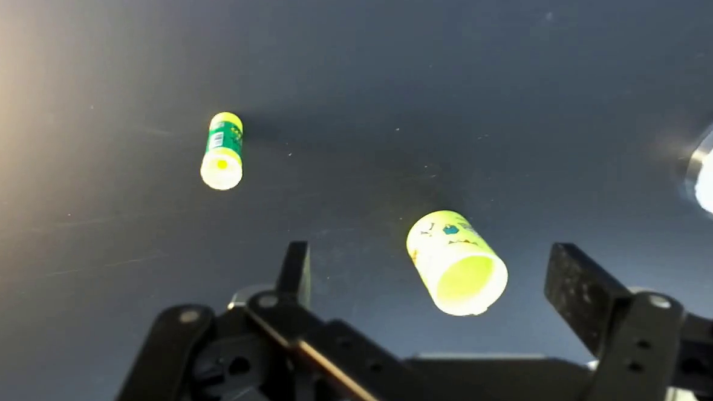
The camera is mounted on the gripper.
**How far is the spot at pixel <259, 215> from me, looking through this camera?
A. 0.15 m
B. 0.08 m
C. 0.50 m
D. 0.27 m**
C

**Find the depth of the spot at pixel <394, 322>.
A. 0.63 m
B. 0.31 m
C. 0.15 m**
A

**Estimate the camera's range to the spot at pixel <464, 145>.
A. 2.57 m
B. 0.52 m
C. 1.51 m
D. 0.88 m**
B

**camera to the spot at pixel <276, 111> distance pls
A. 0.81 m
B. 0.45 m
C. 1.46 m**
B

**Tell me the distance from the viewpoint to the spot at pixel <569, 78>.
A. 0.51 m
B. 4.44 m
C. 1.04 m
D. 2.15 m**
A

